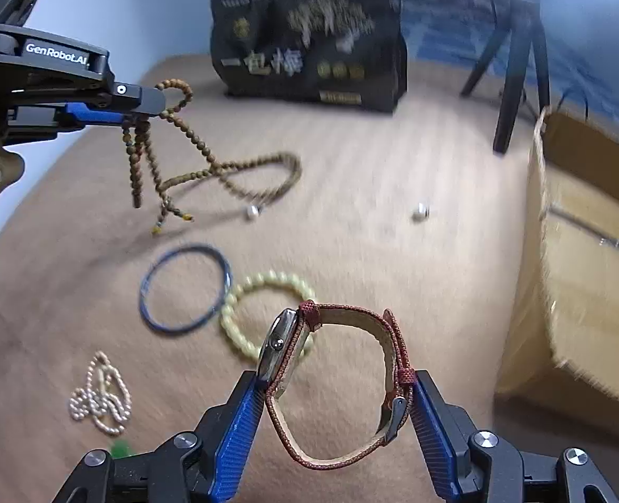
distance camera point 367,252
209 mm
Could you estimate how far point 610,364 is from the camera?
129 mm
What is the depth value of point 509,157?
268 mm
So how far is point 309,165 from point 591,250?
247 mm
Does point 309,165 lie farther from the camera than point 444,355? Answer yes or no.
yes
